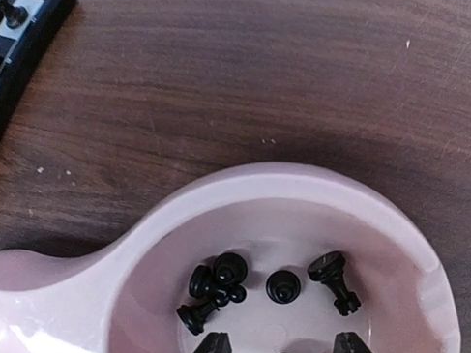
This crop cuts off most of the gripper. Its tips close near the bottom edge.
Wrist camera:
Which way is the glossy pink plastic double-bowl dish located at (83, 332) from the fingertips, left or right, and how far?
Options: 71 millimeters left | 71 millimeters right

71 millimeters left

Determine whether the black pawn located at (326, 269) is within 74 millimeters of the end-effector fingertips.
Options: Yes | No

Yes

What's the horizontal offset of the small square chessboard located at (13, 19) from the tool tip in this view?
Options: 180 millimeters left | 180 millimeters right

180 millimeters left

